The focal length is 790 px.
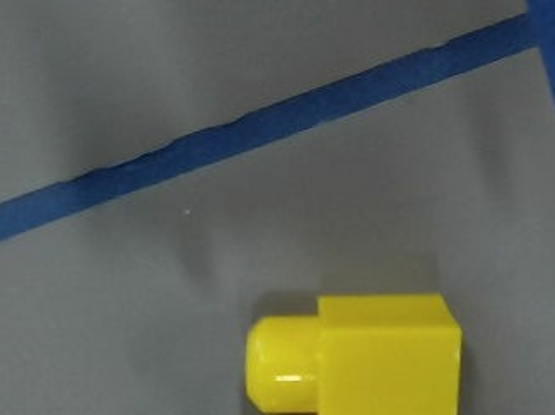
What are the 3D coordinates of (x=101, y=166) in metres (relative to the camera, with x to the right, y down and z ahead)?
(-0.044, -0.010, 0.205)

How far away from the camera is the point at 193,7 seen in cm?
19.8

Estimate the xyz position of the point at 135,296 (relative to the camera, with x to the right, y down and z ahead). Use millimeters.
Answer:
(-37, 23, 211)

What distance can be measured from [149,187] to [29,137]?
3.2 centimetres

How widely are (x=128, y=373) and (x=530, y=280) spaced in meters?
0.111

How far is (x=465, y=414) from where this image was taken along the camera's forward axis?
21.7cm

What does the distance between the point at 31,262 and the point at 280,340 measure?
6.8 centimetres

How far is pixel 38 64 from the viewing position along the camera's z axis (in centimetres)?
20.0

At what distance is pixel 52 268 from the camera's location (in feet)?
0.690

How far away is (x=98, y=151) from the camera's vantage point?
0.670ft

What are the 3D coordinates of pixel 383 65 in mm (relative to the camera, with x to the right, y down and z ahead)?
(27, -36, 200)

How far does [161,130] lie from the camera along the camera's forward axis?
203 millimetres

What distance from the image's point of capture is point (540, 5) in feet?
0.646

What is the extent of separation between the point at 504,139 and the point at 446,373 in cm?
6.3

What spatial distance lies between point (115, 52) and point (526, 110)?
0.346 ft

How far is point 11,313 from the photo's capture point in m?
0.213

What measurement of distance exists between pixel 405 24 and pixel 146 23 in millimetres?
64

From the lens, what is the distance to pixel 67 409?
0.217 m
